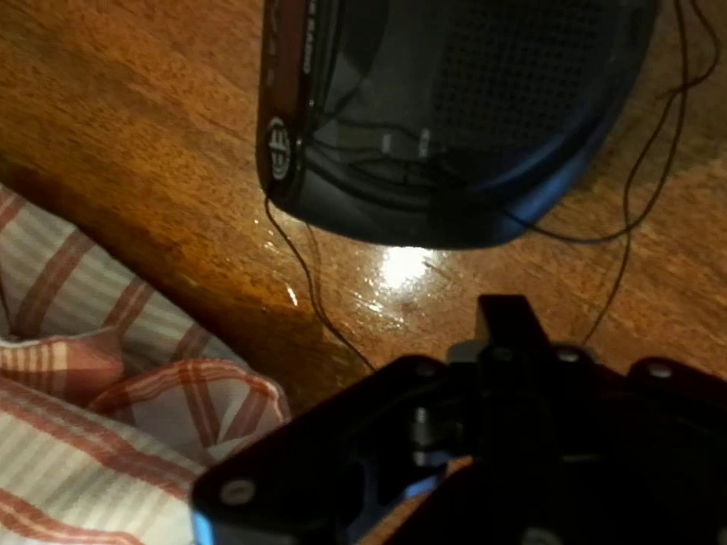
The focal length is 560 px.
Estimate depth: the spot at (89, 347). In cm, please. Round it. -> 19 centimetres from the camera.
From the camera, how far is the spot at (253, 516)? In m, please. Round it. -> It's roughly 0.08 metres from the lens.
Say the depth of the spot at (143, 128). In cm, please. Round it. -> Close to 21 centimetres.
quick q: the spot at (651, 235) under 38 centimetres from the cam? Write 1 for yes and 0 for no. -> 1
